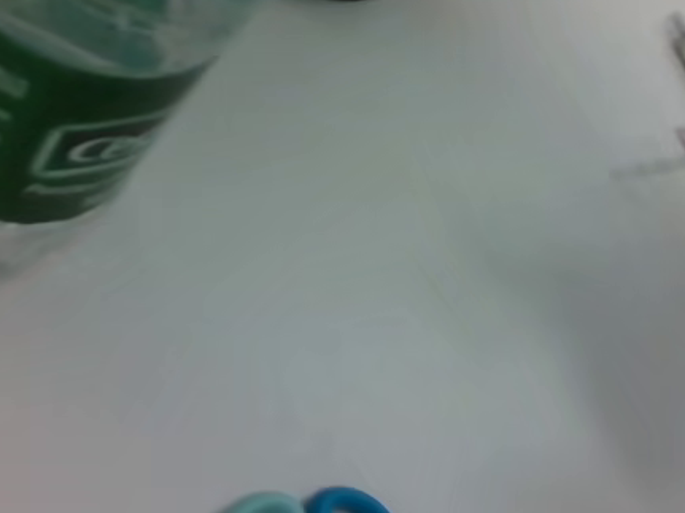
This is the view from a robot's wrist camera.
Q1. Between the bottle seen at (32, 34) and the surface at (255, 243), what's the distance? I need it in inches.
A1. 4.6 in

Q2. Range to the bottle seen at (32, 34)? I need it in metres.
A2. It's about 0.140 m away.

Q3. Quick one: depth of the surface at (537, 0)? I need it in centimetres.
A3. It's 37.3 cm away.

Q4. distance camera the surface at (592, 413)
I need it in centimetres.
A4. Its depth is about 29.0 cm.

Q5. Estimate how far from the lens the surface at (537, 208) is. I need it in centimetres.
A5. 31.8 cm from the camera.

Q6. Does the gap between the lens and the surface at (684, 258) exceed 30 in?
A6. no

